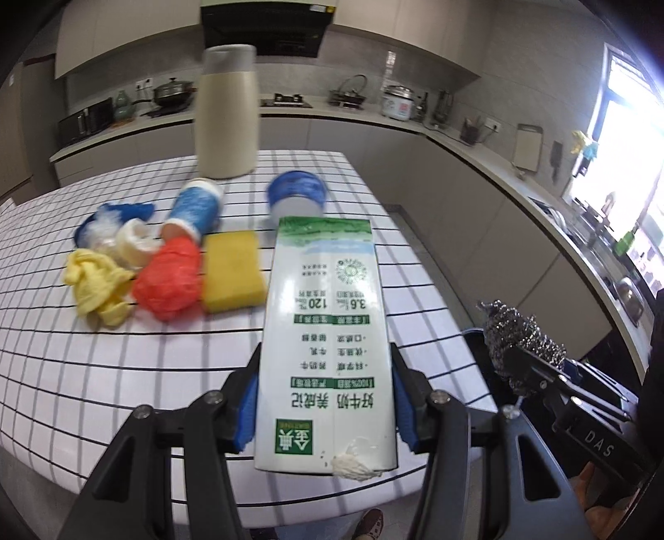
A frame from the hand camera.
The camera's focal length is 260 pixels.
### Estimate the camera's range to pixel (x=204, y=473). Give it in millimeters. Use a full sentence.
From where the picture was taken, pixel (x=204, y=473) is about 44 mm away.

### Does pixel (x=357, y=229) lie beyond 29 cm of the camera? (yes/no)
no

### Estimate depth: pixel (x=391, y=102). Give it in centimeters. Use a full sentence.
The camera is separated from pixel (x=391, y=102) by 146 cm.

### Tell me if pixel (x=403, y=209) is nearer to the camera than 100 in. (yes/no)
yes

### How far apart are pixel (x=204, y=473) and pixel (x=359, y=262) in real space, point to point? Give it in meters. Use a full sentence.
As the crow flies, pixel (x=204, y=473) to pixel (x=359, y=262) is 0.10 m.

